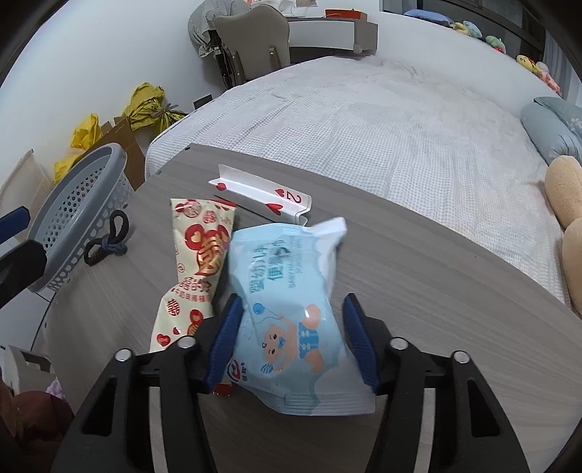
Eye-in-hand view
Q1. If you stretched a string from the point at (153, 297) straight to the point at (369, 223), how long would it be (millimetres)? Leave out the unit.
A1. 167

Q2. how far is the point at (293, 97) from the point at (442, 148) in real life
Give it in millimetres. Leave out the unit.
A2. 415

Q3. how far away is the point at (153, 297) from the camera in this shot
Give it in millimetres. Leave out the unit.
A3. 137

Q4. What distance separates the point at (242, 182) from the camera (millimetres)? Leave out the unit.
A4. 167

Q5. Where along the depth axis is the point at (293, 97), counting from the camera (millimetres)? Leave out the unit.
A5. 525

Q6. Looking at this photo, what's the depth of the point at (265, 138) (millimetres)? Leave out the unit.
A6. 400

